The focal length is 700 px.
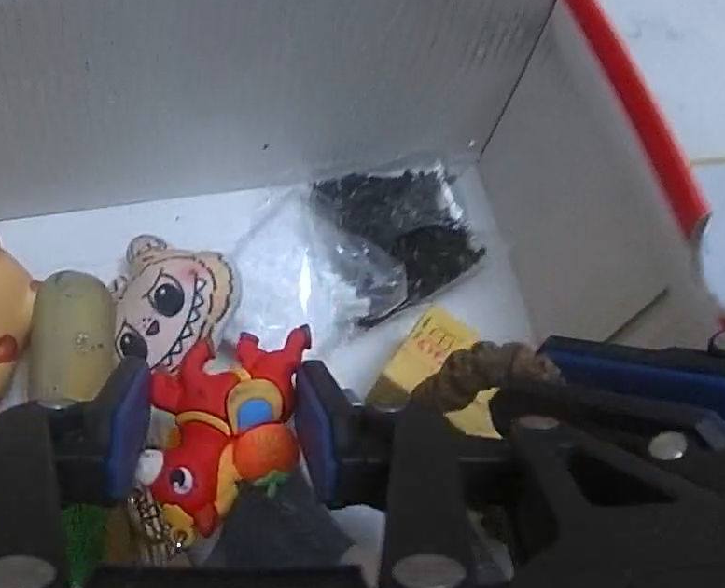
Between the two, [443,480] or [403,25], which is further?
[403,25]

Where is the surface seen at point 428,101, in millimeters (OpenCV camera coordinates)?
(24, -66, 232)

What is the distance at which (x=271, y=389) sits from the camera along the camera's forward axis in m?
0.145

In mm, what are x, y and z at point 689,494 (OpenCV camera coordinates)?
(42, 26, 79)

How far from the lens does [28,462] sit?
7.7cm

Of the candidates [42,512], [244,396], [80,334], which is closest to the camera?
[42,512]

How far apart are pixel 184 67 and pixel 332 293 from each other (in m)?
0.085

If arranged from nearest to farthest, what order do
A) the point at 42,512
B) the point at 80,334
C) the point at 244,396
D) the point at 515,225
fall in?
the point at 42,512
the point at 244,396
the point at 80,334
the point at 515,225

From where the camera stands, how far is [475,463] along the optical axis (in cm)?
9.4

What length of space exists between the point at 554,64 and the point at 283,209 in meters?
0.105

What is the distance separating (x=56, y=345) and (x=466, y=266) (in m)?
0.137

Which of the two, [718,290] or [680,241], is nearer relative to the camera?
[680,241]

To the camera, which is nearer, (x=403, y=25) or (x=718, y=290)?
(x=403, y=25)

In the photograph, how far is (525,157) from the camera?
0.238m

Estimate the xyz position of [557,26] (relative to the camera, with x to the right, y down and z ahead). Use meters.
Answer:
(0.064, -0.081, 0.201)

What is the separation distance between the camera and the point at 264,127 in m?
0.225

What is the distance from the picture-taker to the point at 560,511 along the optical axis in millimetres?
76

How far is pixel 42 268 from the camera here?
22.5 cm

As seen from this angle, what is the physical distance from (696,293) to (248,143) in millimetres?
152

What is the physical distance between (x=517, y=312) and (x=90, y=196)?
0.529 feet

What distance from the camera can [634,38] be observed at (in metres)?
0.341

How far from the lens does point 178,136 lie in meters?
0.218

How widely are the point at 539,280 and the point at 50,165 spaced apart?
0.174 metres
